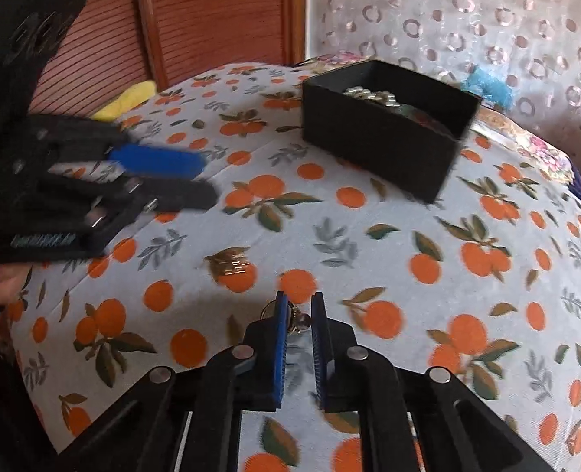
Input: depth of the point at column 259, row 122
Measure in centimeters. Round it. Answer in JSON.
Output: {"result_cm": 25}
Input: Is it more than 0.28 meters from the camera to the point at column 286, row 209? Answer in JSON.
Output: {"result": false}
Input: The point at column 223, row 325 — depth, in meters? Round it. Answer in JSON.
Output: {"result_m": 0.13}
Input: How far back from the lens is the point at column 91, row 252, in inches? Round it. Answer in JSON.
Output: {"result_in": 3}
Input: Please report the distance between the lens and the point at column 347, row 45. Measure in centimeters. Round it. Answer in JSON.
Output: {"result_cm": 170}
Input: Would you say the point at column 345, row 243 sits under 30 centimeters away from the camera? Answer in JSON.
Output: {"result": true}
